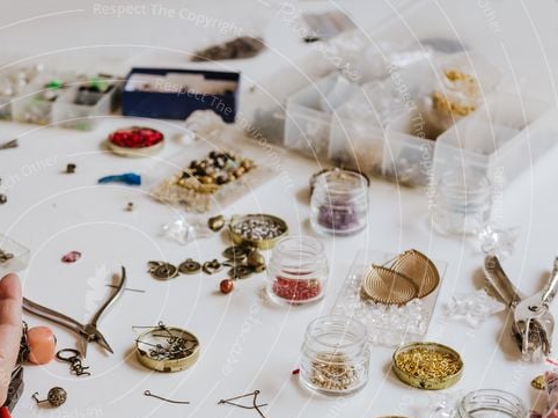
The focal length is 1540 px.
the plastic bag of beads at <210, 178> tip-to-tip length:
0.11 meters
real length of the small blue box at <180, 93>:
0.11 meters
